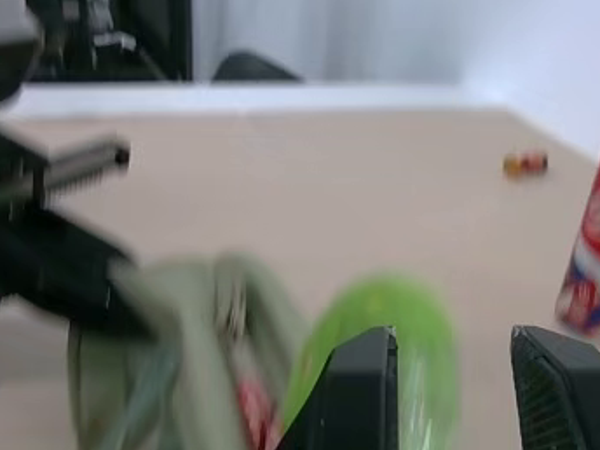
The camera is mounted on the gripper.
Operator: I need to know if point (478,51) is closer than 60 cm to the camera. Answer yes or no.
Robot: no
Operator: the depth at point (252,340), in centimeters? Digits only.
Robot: 20.3
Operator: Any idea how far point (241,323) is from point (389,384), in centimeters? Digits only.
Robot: 13.3
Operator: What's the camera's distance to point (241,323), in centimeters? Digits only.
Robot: 20.7
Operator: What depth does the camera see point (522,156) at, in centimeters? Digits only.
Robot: 75.2
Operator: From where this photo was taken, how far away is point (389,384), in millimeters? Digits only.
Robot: 77
